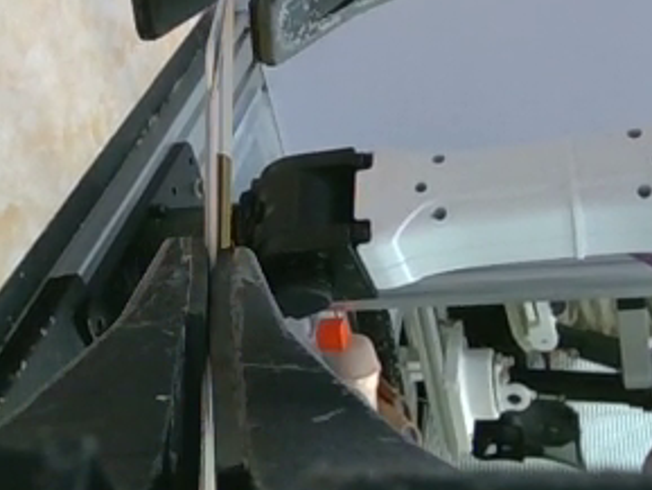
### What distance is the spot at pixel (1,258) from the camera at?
Close to 46 centimetres.

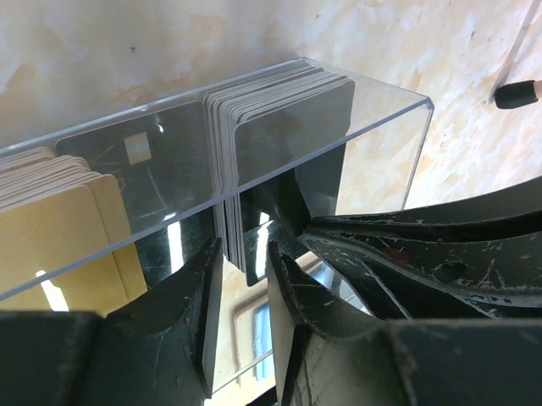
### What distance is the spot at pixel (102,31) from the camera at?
Close to 11 centimetres.

